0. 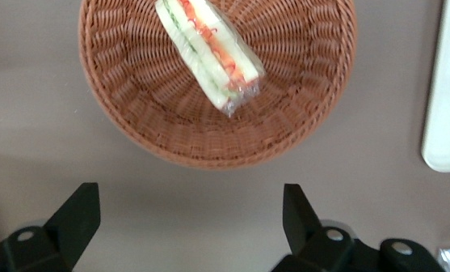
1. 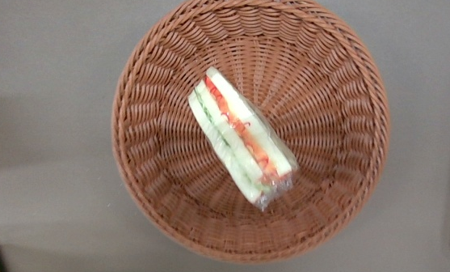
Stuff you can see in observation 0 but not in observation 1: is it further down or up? down
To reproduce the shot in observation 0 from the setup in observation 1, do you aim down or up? down
